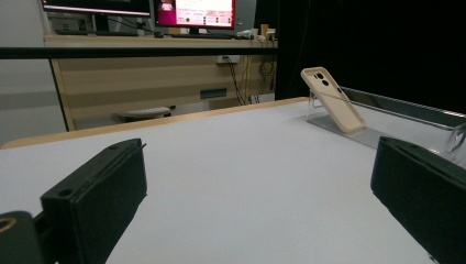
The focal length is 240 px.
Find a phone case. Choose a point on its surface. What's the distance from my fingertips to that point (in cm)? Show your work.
Where the fingertips would meet: pixel (255, 145), depth ≈ 11.2 cm
Phone case: pixel (321, 83), depth ≈ 53.2 cm
Forward = object depth - fingertip depth = 53.2 - 11.2 = 42.0 cm
Right of the fingertips ≈ 18.9 cm
Down from the fingertips ≈ -11.5 cm
Straight-line distance = √(forward² + right² + down²) = √(42.0² + 18.9² + (-11.5)²) = 47.5 cm
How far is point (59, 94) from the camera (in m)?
1.231
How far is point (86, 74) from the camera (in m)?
1.267
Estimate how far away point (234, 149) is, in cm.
39.7
